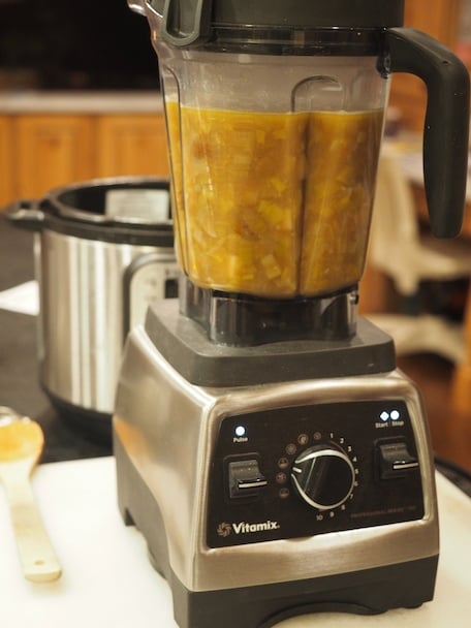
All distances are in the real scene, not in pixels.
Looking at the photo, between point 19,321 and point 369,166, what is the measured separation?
31.5 inches

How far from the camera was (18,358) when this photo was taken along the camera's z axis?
4.01ft

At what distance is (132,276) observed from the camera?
0.92 metres

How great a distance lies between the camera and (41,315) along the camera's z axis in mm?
1026

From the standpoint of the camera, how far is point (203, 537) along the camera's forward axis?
635mm

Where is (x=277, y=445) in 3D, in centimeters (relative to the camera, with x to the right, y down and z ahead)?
(3, 10, 65)

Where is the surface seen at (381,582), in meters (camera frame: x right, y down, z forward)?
(0.12, 0.21, 0.70)

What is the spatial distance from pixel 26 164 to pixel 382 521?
374cm

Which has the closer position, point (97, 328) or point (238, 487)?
point (238, 487)

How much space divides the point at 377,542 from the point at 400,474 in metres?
0.06

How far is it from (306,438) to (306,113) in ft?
0.80

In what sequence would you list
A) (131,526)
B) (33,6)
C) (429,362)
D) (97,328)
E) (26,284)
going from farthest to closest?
(33,6), (429,362), (26,284), (97,328), (131,526)

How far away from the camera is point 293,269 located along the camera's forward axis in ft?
2.25

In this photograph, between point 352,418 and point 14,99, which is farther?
point 14,99

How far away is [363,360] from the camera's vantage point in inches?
27.1

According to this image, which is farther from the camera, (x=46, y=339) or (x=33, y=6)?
(x=33, y=6)

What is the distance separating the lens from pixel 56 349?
3.28 feet

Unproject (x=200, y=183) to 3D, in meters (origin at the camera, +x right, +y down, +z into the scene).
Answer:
(-0.03, -0.10, 0.68)

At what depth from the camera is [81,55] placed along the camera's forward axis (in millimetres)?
4539

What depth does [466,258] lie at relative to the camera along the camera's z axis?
125 inches

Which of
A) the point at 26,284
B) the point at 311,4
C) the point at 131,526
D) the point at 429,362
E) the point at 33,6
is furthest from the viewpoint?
the point at 33,6

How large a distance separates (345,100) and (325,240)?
108 mm

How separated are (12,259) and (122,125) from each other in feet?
8.72
